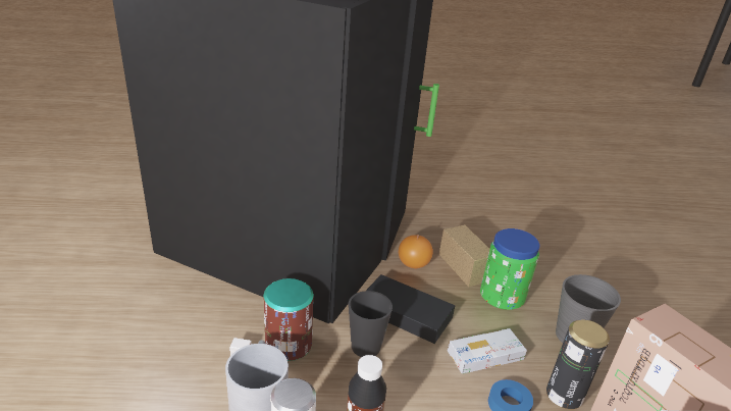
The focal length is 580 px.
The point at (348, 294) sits 0.991 meters from the camera.
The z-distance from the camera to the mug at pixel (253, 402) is 0.711 meters.
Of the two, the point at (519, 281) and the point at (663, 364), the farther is the point at (519, 281).
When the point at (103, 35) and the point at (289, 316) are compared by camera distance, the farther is the point at (103, 35).
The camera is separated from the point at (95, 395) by 0.800 meters.
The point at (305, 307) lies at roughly 0.836 meters from the camera.
